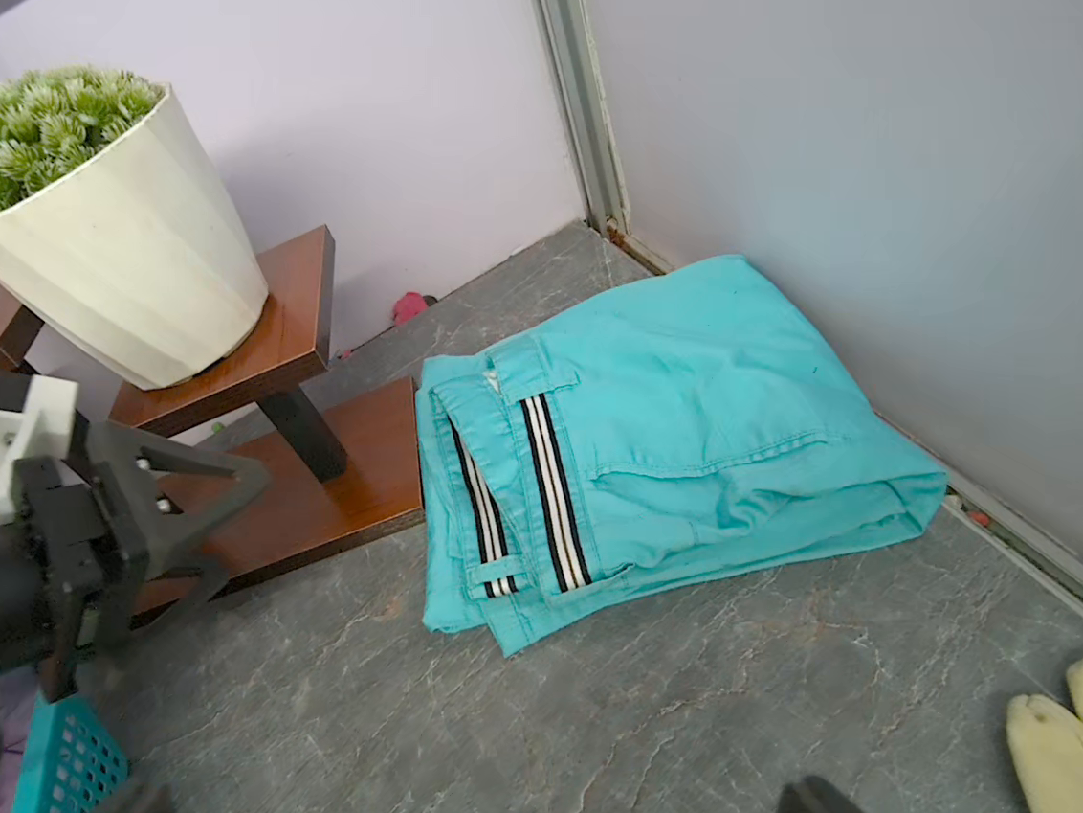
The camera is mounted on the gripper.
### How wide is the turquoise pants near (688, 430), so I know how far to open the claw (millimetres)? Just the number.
283

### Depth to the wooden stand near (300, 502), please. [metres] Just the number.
0.527

